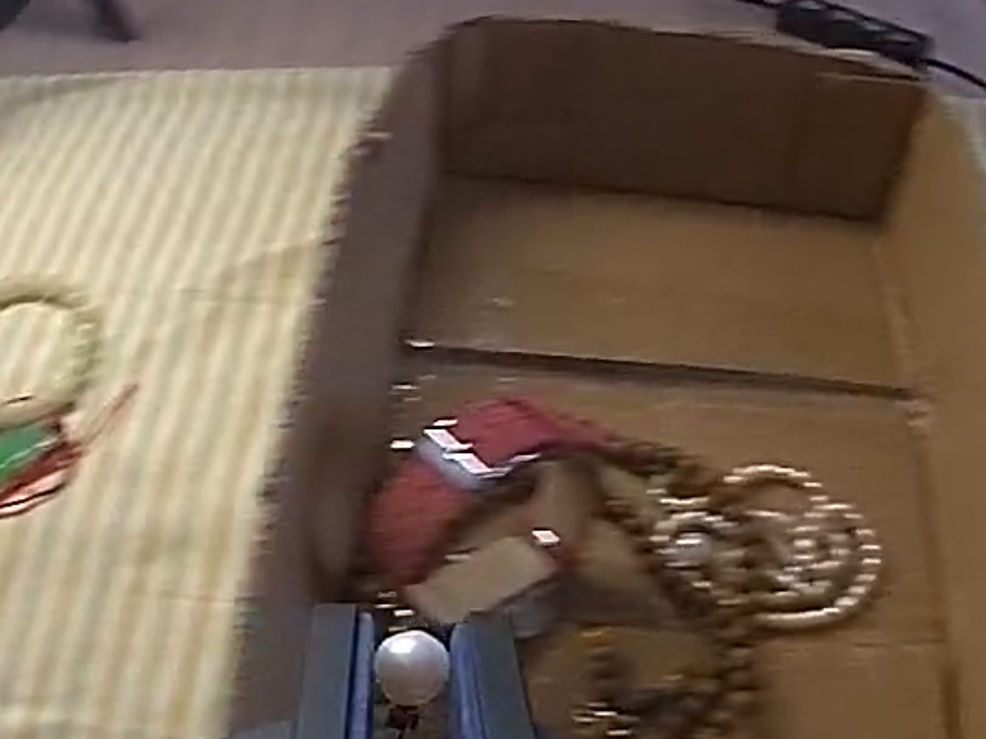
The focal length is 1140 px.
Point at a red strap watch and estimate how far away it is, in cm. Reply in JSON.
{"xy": [478, 454], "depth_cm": 23.6}
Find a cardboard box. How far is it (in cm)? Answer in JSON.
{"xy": [734, 253], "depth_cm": 34.9}
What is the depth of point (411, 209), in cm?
34.0
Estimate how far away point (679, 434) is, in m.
0.30
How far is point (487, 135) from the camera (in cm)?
36.3
